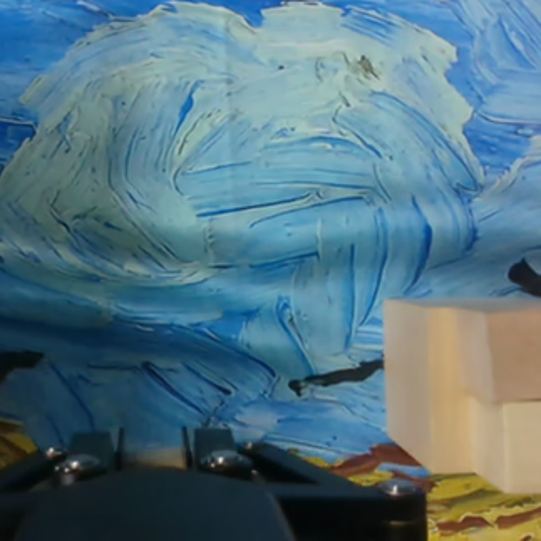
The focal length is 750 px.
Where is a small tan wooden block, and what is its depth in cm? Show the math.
Position in the image: (535, 458)
Opposite edges: (531, 402), (531, 493)
Span in pixels = 493 − 402 = 91 px
Real span ≈ 3.1 cm
Distance from the camera = focal length × real span / span in pixels = 750 × 3.1 / 91 = 25.5 cm
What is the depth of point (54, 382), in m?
0.33
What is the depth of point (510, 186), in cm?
33.8
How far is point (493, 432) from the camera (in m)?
0.26
